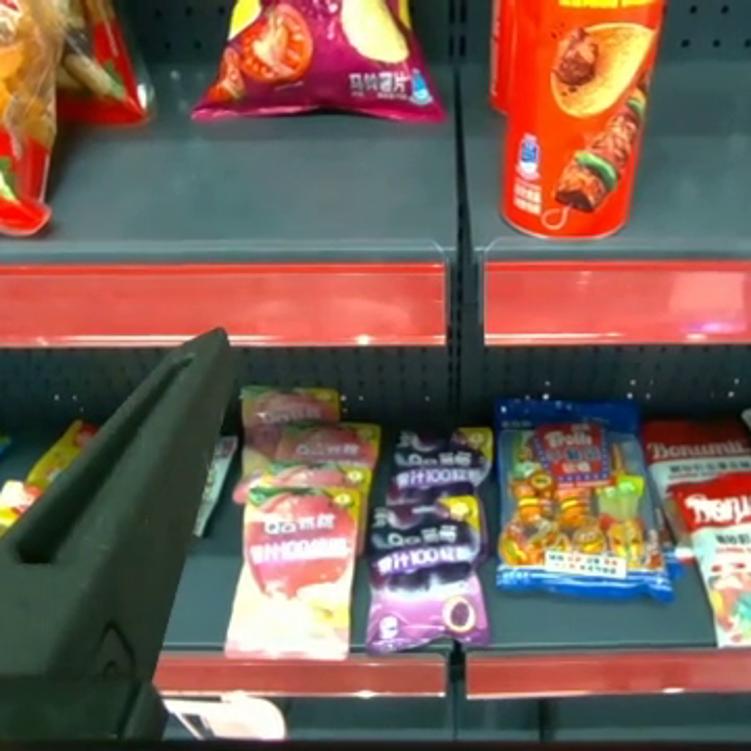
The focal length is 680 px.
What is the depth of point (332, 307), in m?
0.327
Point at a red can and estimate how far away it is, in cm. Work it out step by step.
Position in the image: (572, 115)
Edges: (507, 112), (642, 122)
Apparent size = sqrt((642 - 507)^2 + (122 - 112)^2) = 135 px
Physical size ≈ 6.2 cm
Depth = focal length * physical size / apparent size = 680 * 6.2 / 135 = 31.2 cm
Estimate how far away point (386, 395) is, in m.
0.783
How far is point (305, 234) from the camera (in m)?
0.334
